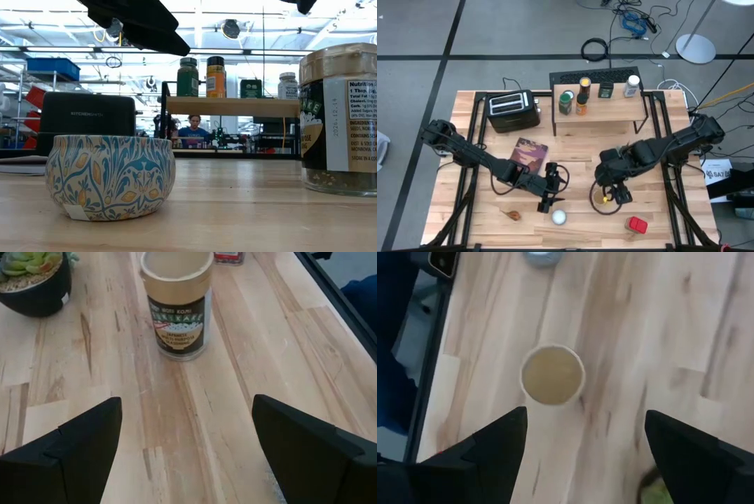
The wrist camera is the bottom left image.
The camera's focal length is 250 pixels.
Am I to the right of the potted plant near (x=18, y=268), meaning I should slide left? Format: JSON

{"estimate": true}

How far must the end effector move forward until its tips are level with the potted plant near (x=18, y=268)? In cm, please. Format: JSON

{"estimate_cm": 19.6}

